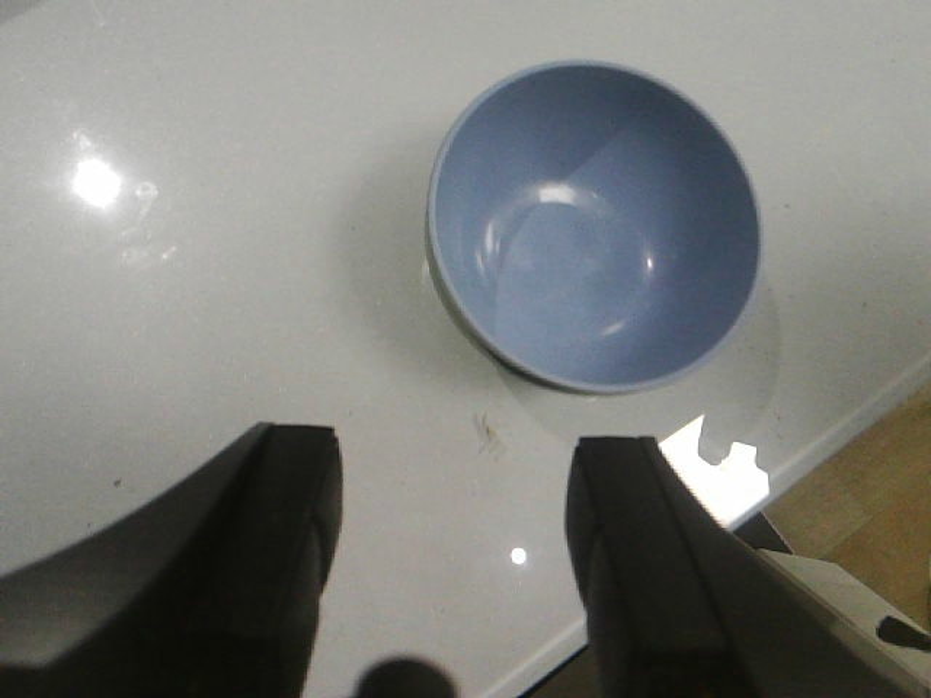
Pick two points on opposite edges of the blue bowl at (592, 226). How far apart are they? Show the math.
Real span: about 12.9 cm
Edges: (428, 227), (758, 227)
Span in pixels = 758 - 428 = 330 px
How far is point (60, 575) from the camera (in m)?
0.075
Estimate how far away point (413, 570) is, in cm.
31.2
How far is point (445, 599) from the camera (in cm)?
31.1
